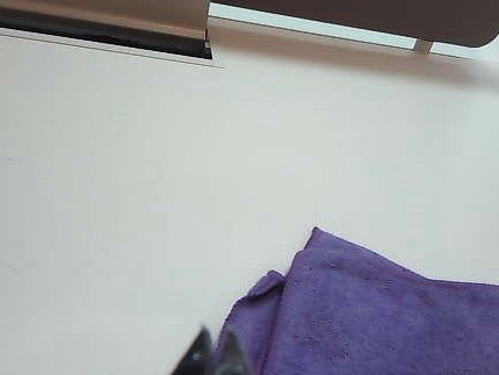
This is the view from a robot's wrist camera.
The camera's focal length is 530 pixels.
[request] I need to know whether the cloth at (356, 336) is less than 8 centimetres from the hand's fingertips.
[reply] no
